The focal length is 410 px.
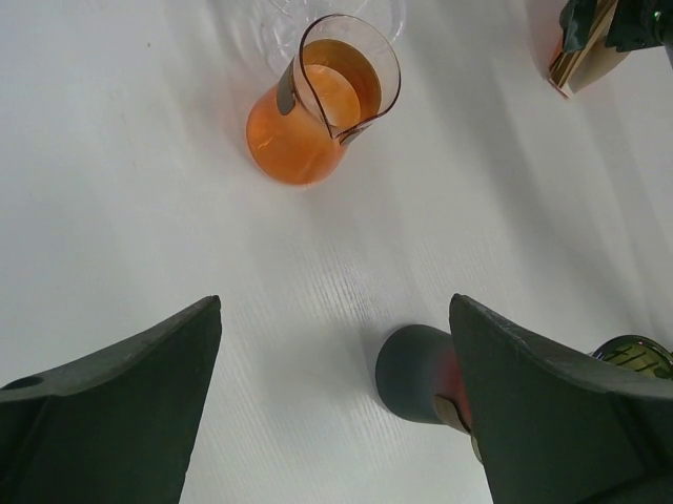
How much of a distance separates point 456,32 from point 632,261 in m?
0.384

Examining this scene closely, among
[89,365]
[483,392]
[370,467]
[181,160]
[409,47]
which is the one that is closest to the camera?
[89,365]

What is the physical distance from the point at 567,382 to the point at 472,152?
42.5 cm

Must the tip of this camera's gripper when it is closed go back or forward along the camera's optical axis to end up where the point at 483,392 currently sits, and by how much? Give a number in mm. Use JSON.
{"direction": "back", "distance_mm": 34}

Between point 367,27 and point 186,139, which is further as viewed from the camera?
point 186,139

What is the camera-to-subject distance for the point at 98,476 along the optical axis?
74 mm

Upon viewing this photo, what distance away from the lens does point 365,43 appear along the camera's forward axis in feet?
0.920

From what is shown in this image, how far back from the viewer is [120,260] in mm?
310

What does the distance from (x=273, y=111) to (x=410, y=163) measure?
0.171 metres

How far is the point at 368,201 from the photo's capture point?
401 mm

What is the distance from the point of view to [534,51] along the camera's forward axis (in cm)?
52.3

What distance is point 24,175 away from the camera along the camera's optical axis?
0.292m

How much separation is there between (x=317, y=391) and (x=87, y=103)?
11.68 inches

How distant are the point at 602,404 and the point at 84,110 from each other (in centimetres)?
36.8

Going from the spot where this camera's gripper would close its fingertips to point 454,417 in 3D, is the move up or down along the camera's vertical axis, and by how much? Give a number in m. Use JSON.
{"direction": "down", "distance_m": 0.096}

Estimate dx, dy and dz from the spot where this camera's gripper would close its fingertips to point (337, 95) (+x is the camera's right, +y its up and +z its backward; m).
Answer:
(0.000, 0.135, -0.149)

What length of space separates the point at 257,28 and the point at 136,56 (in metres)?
0.110

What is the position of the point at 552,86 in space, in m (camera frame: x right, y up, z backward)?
(0.276, 0.219, -0.528)

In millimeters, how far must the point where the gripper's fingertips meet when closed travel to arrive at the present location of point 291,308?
214

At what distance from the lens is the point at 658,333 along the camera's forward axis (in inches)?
22.04

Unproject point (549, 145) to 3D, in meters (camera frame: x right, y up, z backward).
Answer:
(0.263, 0.138, -0.513)

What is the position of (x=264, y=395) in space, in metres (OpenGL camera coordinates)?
(-0.063, -0.116, -0.340)

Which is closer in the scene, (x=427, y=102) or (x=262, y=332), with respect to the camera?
(x=262, y=332)

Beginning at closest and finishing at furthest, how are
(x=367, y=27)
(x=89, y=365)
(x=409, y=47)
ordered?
(x=89, y=365) → (x=367, y=27) → (x=409, y=47)

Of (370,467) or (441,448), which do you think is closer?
(370,467)

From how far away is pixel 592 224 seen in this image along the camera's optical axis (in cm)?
52.8

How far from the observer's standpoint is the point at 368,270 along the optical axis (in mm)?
392
